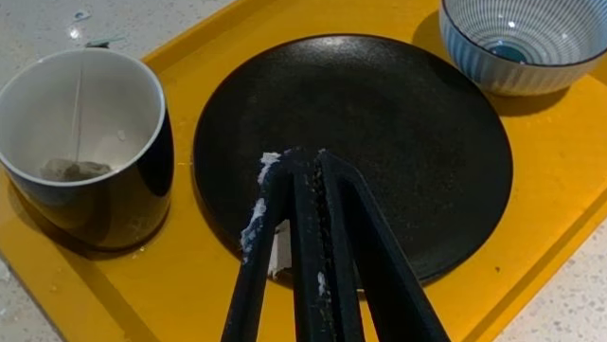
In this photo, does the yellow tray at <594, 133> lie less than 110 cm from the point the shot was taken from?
Yes.

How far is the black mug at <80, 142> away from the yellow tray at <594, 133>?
Approximately 34.9 cm.

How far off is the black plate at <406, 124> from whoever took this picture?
Approximately 43.5 cm.

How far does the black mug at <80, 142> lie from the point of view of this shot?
Approximately 36.3 cm.

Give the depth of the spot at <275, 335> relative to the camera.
Approximately 34.4 cm.

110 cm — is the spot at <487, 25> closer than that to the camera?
Yes.

